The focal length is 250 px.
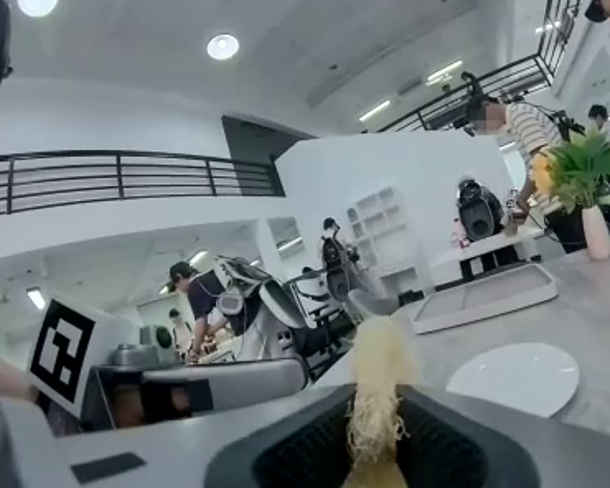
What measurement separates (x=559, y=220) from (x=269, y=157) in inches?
198.58

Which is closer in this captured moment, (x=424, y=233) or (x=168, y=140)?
(x=424, y=233)

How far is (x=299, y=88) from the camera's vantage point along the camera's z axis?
5.283 metres

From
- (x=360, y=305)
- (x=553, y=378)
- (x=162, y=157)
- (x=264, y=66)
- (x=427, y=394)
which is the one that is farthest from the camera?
(x=264, y=66)

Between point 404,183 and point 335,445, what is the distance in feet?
12.505

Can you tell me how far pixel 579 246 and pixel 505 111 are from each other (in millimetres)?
840

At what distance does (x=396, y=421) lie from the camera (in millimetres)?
82

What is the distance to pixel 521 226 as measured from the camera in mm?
1221

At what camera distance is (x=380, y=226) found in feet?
12.184

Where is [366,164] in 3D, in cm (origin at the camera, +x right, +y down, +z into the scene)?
(94.0, -129.3, 382.4)

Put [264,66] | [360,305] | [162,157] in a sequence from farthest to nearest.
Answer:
[264,66] → [162,157] → [360,305]

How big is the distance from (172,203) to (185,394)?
3980 millimetres

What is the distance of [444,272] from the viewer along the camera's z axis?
121.68 inches

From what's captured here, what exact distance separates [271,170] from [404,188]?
2.690 metres

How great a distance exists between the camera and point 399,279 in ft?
11.516

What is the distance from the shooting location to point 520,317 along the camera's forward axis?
1.024 ft

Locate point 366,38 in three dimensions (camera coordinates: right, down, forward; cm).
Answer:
(99.1, -425.8, 426.8)

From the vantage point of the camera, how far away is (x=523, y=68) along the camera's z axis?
10.031 ft

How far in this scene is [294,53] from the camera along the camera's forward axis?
14.289ft

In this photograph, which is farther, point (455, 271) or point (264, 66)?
point (264, 66)

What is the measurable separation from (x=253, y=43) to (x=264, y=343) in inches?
188.32

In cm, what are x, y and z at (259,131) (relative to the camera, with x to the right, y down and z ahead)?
(-103.9, -238.4, 528.4)

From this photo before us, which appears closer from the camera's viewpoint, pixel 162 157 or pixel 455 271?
pixel 455 271
